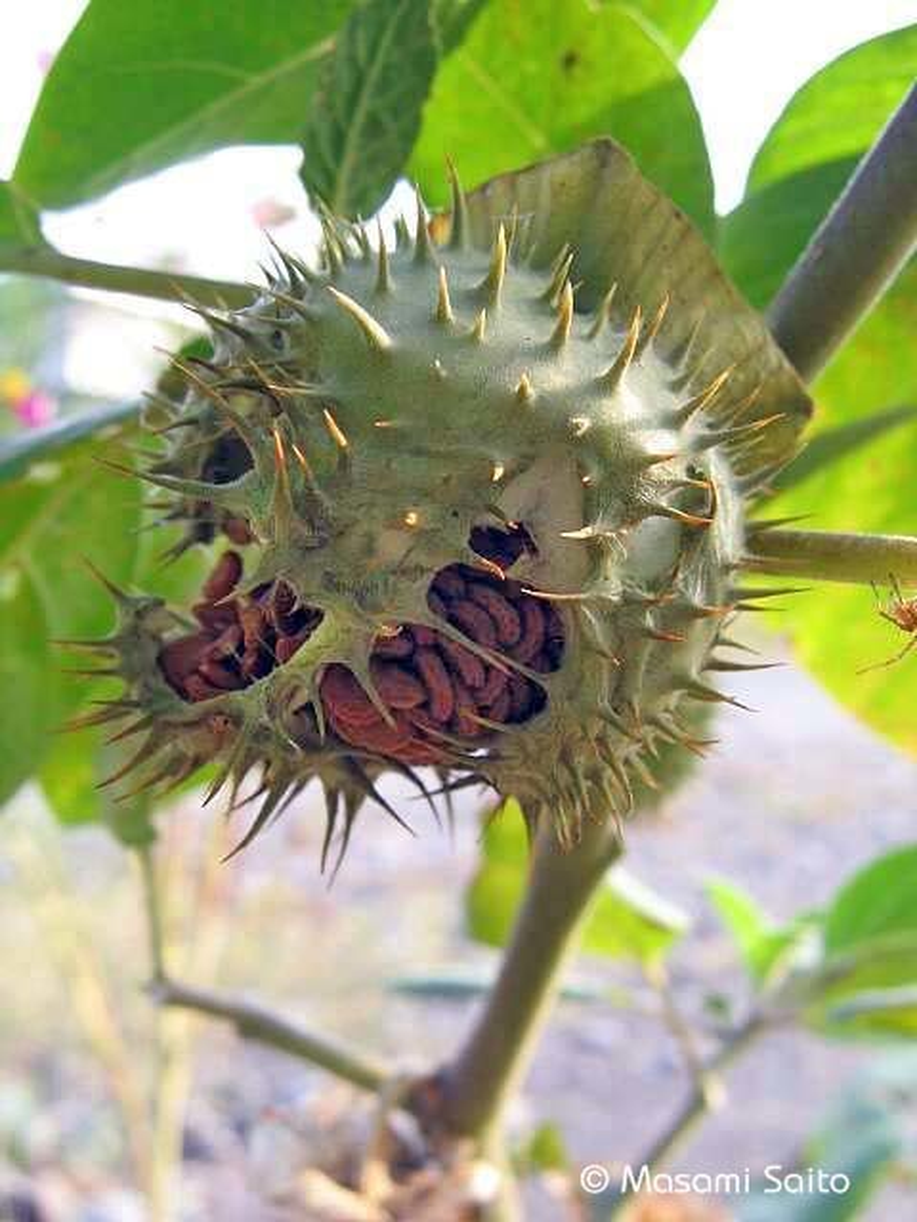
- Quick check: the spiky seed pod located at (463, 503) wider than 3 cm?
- yes
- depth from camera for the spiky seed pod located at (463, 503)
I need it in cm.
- 10.6 cm
